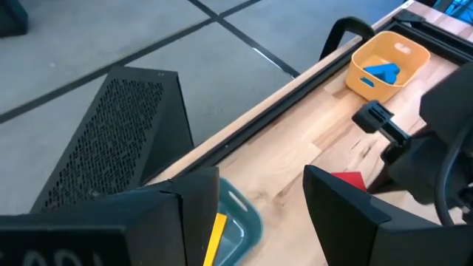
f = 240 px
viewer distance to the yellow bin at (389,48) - 50.2 cm.
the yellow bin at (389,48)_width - 11.6 cm.
